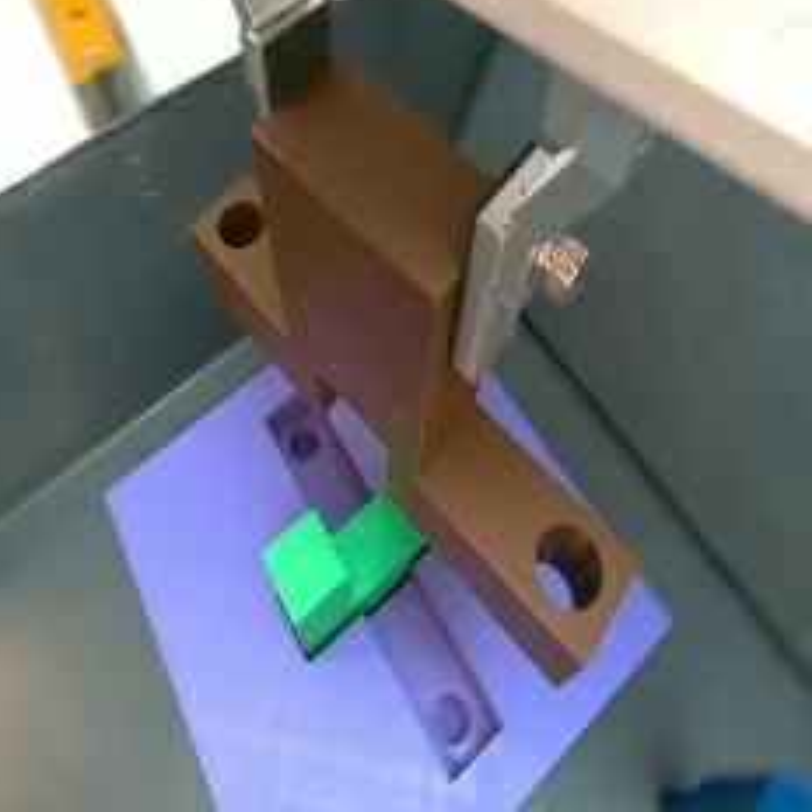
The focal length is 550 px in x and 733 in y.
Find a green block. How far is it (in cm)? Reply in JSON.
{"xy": [309, 575], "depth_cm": 24.9}
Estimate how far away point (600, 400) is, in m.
0.389
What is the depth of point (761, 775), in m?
0.227
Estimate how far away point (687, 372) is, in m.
0.352
